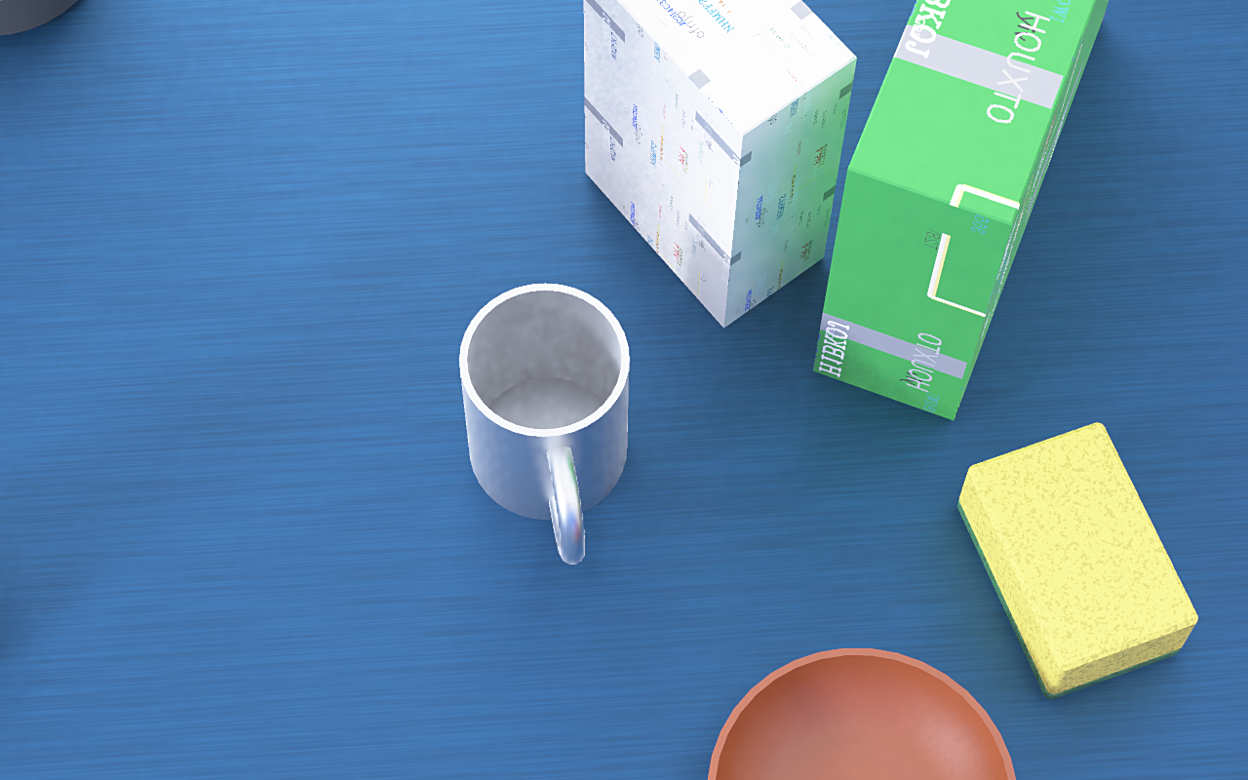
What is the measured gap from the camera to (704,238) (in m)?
1.083

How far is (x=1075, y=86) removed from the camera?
1148 mm

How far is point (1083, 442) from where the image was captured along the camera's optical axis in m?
1.066

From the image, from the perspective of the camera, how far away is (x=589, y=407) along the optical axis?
1109 millimetres

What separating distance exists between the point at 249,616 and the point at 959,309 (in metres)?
0.316

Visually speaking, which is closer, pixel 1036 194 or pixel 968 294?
pixel 968 294

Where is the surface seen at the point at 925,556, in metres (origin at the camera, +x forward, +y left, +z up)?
(1.086, -0.126, -0.069)

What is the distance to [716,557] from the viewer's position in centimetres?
108.5

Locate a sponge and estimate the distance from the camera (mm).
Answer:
(1075, 561), 1043 mm

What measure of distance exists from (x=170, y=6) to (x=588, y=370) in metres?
0.276

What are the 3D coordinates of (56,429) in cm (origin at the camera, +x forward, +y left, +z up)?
(110.7, 24.1, -1.7)

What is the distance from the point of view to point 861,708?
1.048m

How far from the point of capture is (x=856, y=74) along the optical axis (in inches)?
46.66

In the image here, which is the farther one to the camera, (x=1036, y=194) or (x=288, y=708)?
(x=1036, y=194)

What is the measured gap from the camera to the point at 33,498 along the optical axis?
1094 mm

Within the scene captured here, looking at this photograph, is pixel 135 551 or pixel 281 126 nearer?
pixel 135 551

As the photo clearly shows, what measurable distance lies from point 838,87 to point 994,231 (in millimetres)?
91

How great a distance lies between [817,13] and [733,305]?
0.166 m
